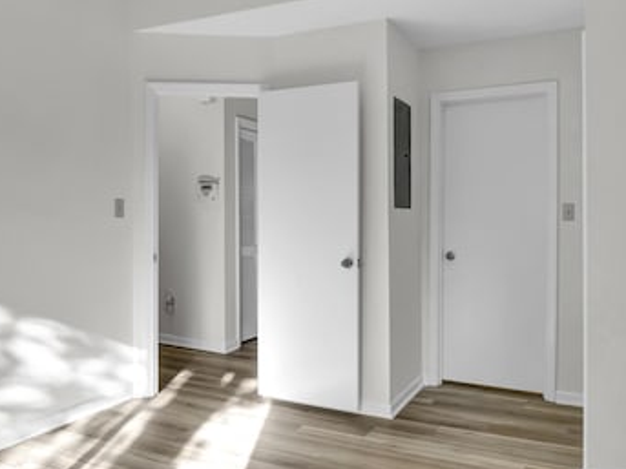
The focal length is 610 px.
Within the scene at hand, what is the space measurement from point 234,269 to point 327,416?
202 cm

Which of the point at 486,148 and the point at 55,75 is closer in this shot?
the point at 55,75

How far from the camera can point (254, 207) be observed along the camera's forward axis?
5625 millimetres

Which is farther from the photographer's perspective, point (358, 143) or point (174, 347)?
point (174, 347)

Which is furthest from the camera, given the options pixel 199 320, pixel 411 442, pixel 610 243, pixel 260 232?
pixel 199 320

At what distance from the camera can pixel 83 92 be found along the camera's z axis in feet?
11.8

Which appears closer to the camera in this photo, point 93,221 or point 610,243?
point 610,243

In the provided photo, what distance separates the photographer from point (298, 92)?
147 inches

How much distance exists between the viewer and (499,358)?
426cm

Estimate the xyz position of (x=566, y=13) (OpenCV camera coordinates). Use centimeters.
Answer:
(147, -128, 350)

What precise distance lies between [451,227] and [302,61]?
1.58m

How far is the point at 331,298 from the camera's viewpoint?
12.2 ft

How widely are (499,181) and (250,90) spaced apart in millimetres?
1800

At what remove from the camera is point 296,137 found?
378cm

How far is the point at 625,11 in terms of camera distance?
2.61 meters

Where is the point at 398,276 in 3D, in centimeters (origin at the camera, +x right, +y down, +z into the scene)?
(53, 26, 378)

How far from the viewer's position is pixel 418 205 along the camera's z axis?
4.22 meters

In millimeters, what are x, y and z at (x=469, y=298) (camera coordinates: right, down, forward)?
(1114, 451, 4333)

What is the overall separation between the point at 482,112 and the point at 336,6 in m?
1.40

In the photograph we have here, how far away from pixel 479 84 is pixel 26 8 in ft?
9.27

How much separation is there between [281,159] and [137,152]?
36.9 inches

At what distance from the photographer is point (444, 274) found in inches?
173

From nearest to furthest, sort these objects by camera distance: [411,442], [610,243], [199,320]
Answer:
[610,243] → [411,442] → [199,320]
